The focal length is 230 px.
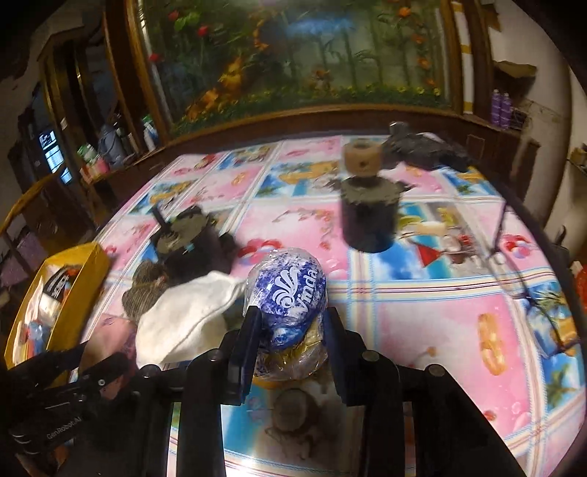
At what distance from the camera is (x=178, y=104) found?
1102 millimetres

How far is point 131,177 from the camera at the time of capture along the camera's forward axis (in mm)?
1238

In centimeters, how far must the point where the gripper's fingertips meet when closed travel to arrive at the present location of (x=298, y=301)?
1.7

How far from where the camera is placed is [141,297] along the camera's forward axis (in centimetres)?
16.3

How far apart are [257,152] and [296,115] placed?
2.384 ft

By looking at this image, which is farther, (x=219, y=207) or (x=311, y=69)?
(x=311, y=69)

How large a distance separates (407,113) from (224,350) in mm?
1272

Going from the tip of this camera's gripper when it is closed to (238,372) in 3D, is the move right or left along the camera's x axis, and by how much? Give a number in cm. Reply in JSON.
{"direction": "left", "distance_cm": 1.8}

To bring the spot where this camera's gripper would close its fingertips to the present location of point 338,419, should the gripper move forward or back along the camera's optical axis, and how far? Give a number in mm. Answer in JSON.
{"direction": "back", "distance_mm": 20}

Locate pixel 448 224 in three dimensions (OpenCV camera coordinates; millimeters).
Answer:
(184, -34, 212)

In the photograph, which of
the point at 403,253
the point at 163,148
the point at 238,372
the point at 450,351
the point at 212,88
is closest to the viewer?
the point at 238,372

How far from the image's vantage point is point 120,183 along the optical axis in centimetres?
127.6

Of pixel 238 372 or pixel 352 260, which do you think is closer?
pixel 238 372

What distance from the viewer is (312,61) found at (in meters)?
0.875

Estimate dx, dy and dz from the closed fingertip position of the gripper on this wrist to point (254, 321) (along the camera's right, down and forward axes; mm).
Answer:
(-17, -6, -30)

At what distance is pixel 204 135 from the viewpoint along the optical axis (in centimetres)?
115.4

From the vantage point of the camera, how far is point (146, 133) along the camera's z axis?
3.862 ft

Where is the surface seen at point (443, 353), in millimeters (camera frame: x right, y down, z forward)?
(110, 72, 122)

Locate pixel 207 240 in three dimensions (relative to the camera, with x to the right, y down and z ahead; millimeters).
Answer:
(-71, -12, 186)

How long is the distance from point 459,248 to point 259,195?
0.274 m

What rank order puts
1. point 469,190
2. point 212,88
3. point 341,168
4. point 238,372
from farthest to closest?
point 212,88 → point 341,168 → point 469,190 → point 238,372

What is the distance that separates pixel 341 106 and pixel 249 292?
118.1cm

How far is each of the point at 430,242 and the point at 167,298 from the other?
24.1cm

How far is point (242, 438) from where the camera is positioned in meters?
0.108

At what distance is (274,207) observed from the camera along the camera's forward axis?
0.295m

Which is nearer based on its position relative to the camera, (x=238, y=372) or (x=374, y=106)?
(x=238, y=372)

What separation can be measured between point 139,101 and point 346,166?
1.787 metres
